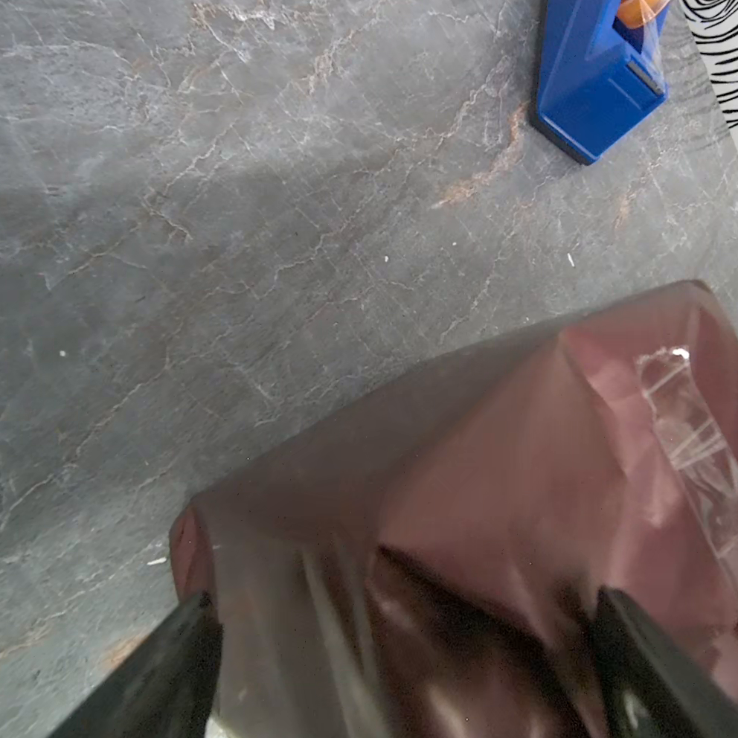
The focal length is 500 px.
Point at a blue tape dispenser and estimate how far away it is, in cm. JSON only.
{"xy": [598, 43], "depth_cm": 30.7}
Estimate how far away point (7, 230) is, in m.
0.16
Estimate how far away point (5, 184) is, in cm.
16.7
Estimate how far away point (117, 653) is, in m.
0.16
